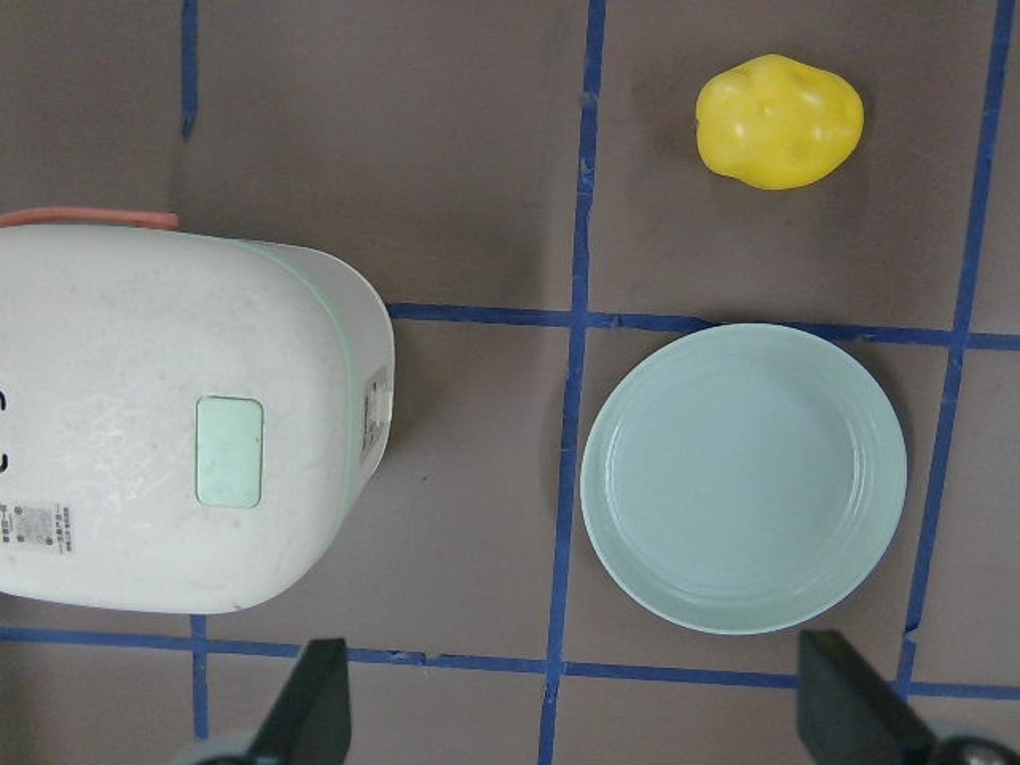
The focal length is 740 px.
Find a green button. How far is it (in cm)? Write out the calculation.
Location: (228, 431)
Opposite edges: (229, 399), (229, 506)
Size in pixels = 506 - 399 = 107 px
Real size ≈ 4.4 cm
Distance from the camera = focal length × real size / size in pixels = 740 × 4.4 / 107 = 30.4 cm
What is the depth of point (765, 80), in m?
0.394
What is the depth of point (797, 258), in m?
0.455
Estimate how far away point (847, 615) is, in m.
0.495
